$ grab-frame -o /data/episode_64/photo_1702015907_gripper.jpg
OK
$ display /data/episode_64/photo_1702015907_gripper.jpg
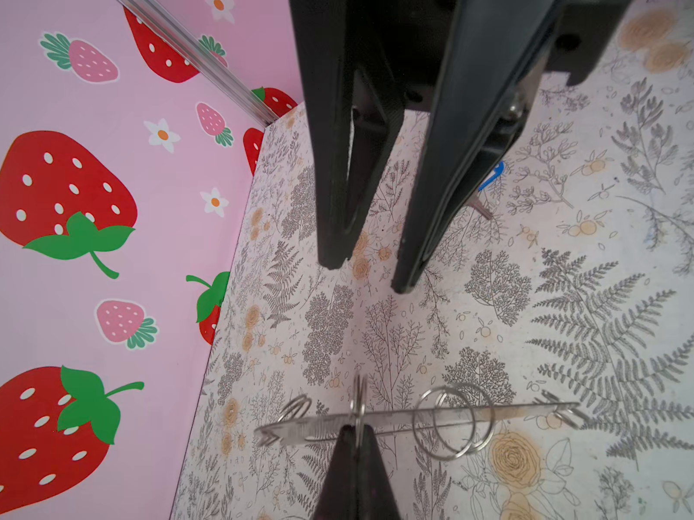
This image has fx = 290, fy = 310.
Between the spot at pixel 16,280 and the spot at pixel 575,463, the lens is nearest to the spot at pixel 575,463.
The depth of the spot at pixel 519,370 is 24.3 cm.
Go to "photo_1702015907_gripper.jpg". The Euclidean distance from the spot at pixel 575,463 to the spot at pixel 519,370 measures 6.8 cm.
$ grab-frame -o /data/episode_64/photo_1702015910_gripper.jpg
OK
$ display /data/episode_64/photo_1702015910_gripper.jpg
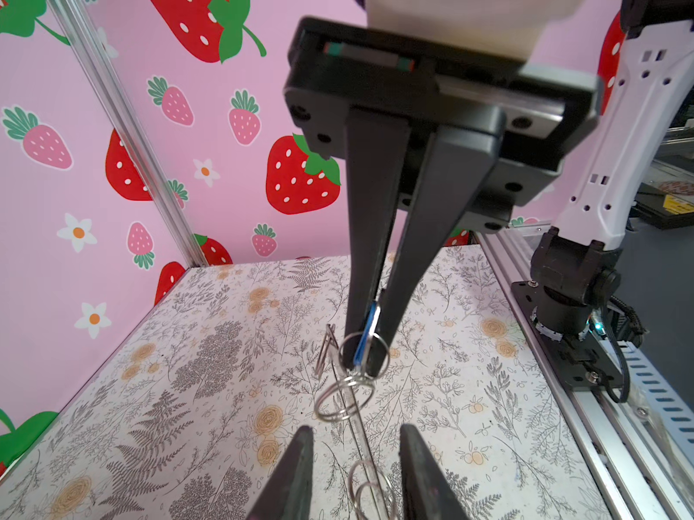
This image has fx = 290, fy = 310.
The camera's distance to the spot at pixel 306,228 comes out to 74.0 cm.
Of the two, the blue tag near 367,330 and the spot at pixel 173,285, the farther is the spot at pixel 173,285.
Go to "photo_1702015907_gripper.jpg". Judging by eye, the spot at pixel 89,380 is 46.6 cm from the camera.
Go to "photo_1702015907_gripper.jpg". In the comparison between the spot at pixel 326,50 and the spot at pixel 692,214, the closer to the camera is the spot at pixel 326,50.
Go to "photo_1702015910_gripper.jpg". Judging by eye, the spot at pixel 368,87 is 9.3 cm from the camera.
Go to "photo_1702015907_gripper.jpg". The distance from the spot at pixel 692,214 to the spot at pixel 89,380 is 74.1 cm.
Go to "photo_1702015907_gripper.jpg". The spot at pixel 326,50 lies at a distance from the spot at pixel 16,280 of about 58.2 cm.
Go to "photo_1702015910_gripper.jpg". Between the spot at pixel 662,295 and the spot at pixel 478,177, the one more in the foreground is the spot at pixel 478,177.
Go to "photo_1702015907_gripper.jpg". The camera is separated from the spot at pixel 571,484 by 19.9 cm.
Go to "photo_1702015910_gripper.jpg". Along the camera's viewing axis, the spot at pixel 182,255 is 79.0 cm out.
